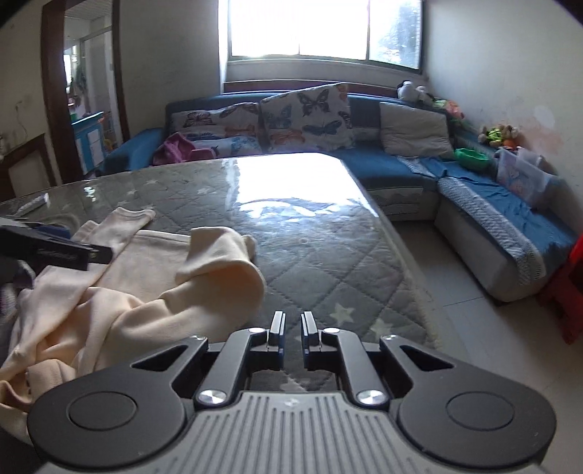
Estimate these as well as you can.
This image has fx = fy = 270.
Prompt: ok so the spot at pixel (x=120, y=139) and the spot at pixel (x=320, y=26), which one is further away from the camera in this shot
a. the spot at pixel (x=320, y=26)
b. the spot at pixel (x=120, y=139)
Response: b. the spot at pixel (x=120, y=139)

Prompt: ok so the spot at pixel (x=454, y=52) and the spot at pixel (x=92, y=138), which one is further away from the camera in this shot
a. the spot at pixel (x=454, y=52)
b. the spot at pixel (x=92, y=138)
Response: b. the spot at pixel (x=92, y=138)

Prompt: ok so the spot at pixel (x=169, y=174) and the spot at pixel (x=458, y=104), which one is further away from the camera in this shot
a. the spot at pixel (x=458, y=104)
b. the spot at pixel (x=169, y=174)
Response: a. the spot at pixel (x=458, y=104)

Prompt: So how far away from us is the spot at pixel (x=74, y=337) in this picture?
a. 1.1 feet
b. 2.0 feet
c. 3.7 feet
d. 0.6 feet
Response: d. 0.6 feet

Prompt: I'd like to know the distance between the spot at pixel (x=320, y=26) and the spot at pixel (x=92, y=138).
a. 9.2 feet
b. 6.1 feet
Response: a. 9.2 feet

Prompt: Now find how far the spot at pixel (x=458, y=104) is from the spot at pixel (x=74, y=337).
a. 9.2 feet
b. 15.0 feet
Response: a. 9.2 feet

